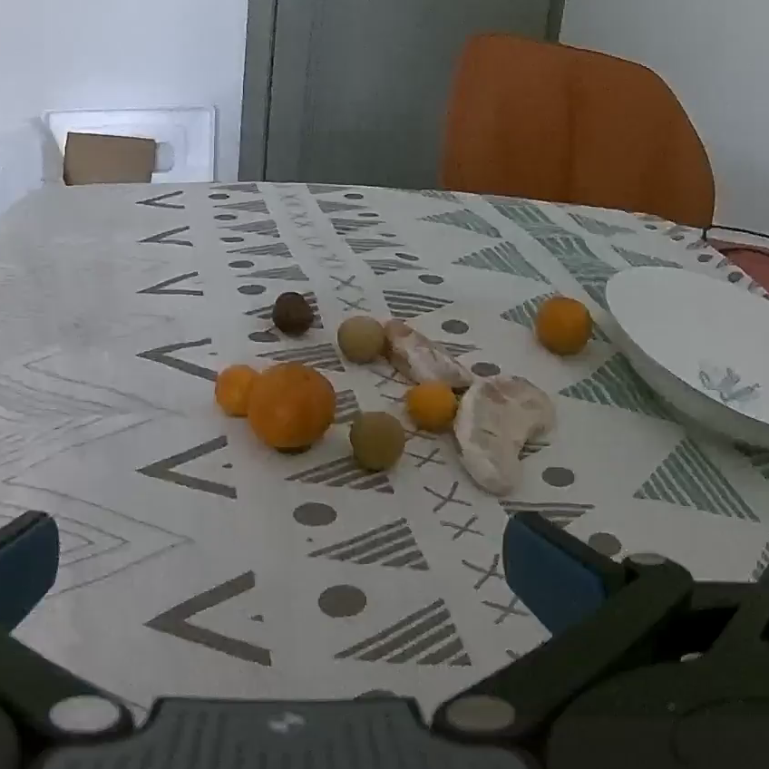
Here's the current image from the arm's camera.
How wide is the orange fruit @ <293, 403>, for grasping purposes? 4.1 centimetres
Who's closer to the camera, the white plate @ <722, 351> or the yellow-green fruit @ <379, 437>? The yellow-green fruit
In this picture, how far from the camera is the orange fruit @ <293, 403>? 31.3 centimetres
